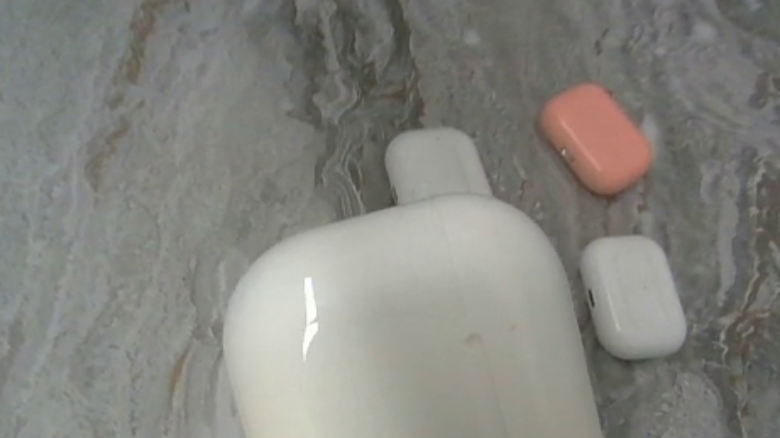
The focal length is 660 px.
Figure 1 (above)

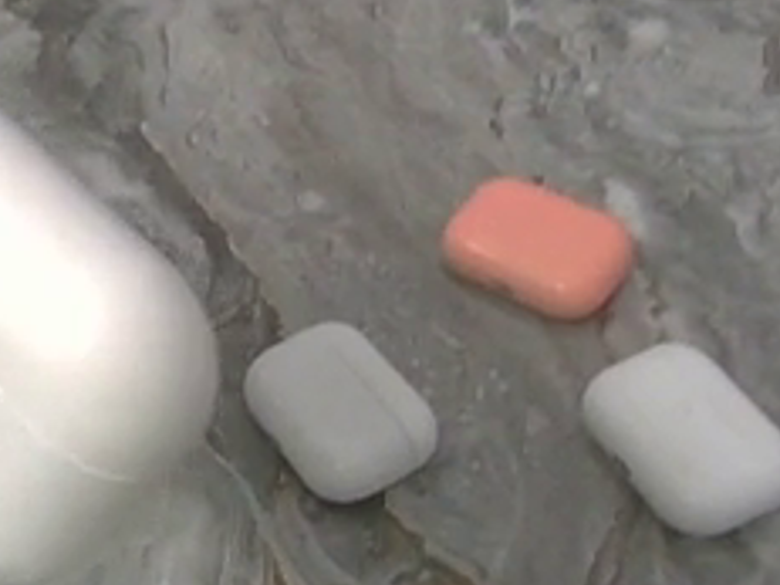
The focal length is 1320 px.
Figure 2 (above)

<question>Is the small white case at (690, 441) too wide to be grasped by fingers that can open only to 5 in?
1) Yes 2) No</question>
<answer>2)</answer>
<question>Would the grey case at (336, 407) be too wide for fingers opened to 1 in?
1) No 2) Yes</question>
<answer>2)</answer>
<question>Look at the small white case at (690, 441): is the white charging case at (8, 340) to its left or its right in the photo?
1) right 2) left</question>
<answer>2)</answer>
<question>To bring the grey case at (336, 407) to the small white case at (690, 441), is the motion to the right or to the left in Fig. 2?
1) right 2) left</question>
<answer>1)</answer>
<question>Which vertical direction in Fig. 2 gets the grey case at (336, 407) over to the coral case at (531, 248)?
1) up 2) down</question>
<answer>1)</answer>
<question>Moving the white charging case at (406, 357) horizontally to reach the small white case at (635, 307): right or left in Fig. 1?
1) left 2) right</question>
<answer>2)</answer>
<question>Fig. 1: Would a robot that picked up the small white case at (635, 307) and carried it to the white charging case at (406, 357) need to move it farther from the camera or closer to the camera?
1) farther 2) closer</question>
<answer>2)</answer>
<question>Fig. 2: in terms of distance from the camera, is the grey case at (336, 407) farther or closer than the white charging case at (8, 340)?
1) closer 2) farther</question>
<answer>2)</answer>
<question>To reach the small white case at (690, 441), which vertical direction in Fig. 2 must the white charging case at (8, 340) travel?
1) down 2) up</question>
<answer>1)</answer>
